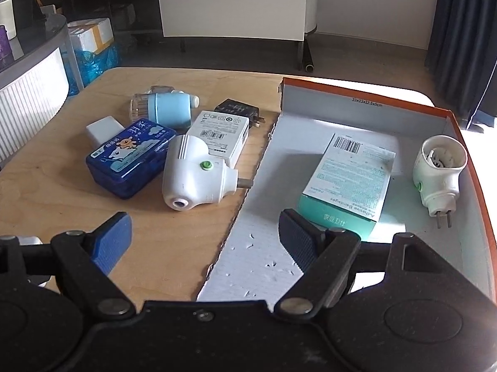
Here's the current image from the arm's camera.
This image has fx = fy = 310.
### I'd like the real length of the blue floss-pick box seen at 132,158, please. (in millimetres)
It comes to about 97 mm.

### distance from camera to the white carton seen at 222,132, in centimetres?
33.5 cm, roughly.

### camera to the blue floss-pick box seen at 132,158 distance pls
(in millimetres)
Approximately 301 mm.

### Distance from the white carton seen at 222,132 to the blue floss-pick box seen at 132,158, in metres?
Estimated: 0.100 m.

